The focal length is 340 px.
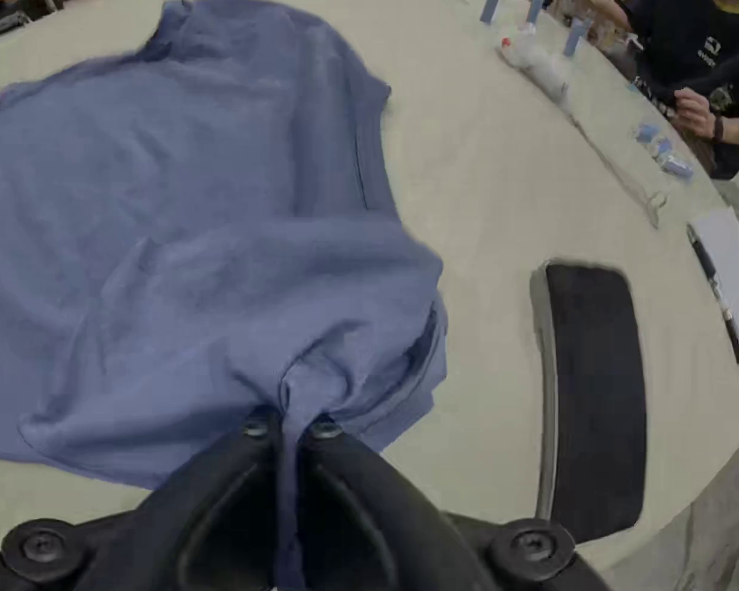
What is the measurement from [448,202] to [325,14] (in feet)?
1.183

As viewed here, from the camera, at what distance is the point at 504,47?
1.132ft

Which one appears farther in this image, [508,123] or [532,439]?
[508,123]

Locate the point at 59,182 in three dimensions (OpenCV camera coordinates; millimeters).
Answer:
(-255, -92, 191)

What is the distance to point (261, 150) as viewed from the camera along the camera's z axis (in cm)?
22.6

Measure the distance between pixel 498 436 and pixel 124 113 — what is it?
38.8cm

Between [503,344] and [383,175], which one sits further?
[383,175]

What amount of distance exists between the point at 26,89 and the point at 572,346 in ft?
2.121

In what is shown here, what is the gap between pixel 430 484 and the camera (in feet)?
0.504

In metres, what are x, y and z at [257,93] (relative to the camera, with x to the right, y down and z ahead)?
(-0.093, -0.180, 0.256)

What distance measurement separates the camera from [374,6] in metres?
0.397

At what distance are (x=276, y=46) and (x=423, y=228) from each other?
0.838 feet

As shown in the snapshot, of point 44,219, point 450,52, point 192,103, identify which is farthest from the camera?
point 450,52

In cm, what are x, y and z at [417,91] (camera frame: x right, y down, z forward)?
(5.4, -18.9, 28.7)

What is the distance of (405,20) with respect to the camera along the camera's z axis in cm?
37.7

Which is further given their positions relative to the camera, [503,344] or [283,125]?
[283,125]

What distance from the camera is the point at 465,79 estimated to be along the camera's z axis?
12.25 inches

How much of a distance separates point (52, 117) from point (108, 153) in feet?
0.459

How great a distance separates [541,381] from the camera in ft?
0.595

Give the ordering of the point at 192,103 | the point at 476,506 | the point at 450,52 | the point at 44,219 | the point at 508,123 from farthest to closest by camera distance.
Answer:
1. the point at 450,52
2. the point at 508,123
3. the point at 192,103
4. the point at 44,219
5. the point at 476,506

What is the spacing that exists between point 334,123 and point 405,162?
0.199ft

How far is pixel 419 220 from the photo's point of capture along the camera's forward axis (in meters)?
0.217

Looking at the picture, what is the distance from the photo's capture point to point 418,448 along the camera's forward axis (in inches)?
6.28
